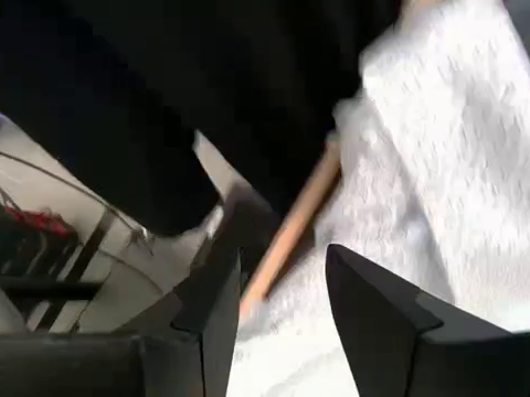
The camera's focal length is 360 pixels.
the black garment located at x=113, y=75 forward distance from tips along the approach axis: 14 centimeters
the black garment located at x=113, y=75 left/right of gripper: Left
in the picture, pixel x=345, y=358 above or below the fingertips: Below
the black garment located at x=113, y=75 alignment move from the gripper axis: 10 centimeters left; 5 centimeters up
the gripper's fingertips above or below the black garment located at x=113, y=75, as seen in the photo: Below
